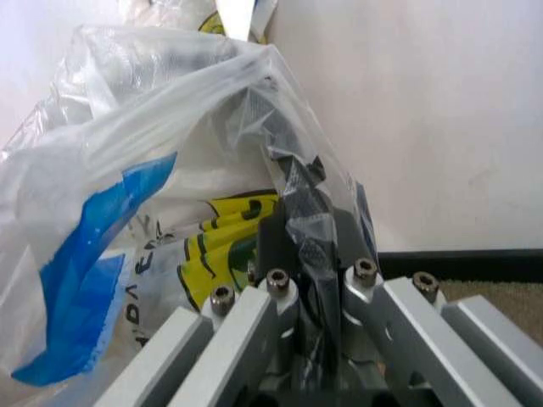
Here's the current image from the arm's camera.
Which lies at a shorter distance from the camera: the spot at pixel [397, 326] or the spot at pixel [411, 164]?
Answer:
the spot at pixel [397, 326]
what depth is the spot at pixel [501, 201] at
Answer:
~38.9 cm
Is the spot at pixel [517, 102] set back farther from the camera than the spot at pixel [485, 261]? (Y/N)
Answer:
N
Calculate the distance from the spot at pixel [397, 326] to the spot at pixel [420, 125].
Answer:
~35.4 cm
